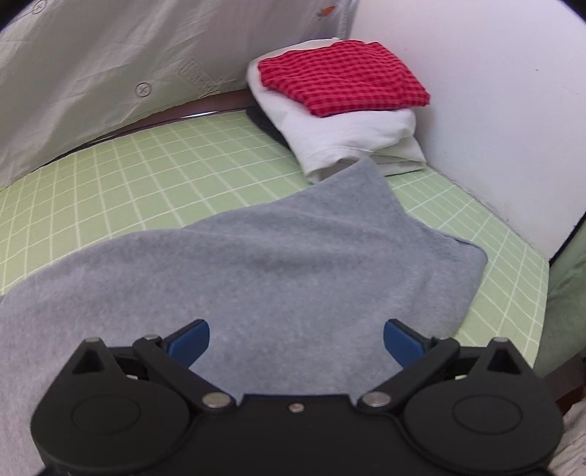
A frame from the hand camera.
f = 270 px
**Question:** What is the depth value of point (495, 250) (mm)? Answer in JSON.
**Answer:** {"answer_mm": 336}

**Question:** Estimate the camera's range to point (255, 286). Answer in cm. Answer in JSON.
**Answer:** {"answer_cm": 21.8}

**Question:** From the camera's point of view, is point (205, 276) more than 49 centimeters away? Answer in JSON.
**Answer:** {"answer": false}

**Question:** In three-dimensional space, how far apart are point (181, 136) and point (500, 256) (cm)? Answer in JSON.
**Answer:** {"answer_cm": 55.3}

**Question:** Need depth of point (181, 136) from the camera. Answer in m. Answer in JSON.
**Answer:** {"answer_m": 0.413}

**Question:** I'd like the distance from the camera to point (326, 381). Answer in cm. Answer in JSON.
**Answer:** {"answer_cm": 17.5}

